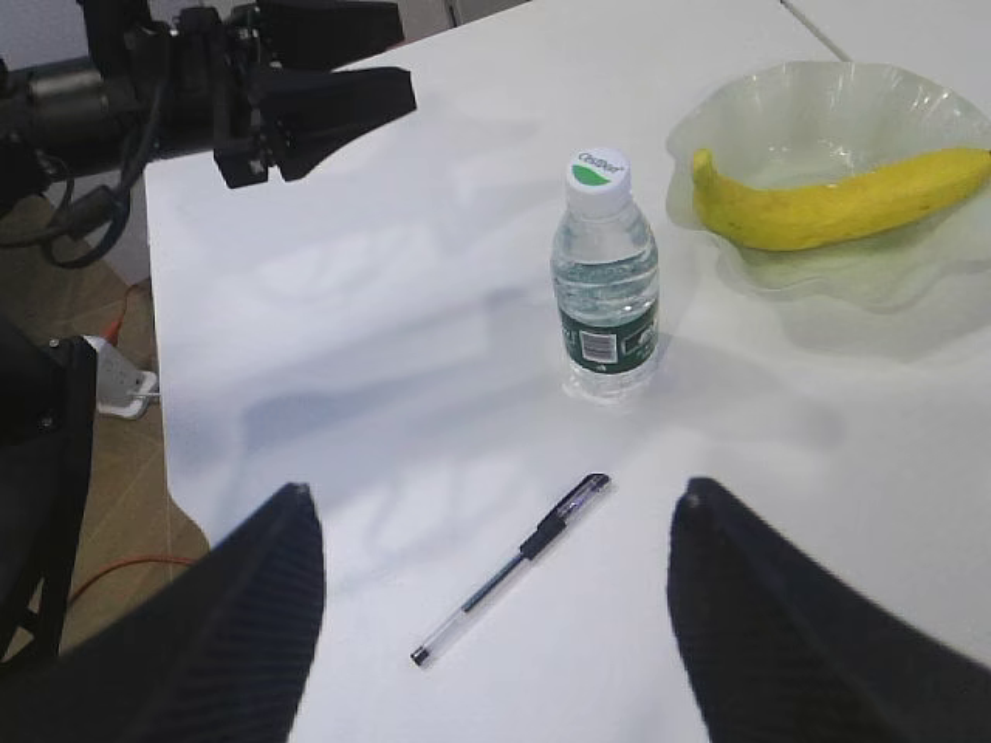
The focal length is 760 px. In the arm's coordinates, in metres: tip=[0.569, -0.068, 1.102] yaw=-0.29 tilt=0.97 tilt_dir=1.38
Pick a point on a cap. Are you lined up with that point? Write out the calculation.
Cap: pixel (600, 181)
Going straight down, the gripper lands at: (576, 708)
Offset right in the image ≈ 0.034 m
Offset up in the image ≈ 0.223 m
Image right, in the arm's axes = (cos(yaw), sin(yaw)) = (cos(-0.29), sin(-0.29)) = (0.958, -0.286)
Image up, in the arm's axes = (-sin(yaw), cos(yaw)) = (0.286, 0.958)
Move = offset right × image right + offset up × image up = 0.034 × (0.958, -0.286) + 0.223 × (0.286, 0.958) = (0.096, 0.204) m
New position = tip + move = (0.569, -0.068) + (0.096, 0.204) = (0.665, 0.136) m
Distance to move = √(0.096² + 0.204²) = 0.225 m
Lined up (within 0.02 m)? 0.225 ≥ 0.02, so no
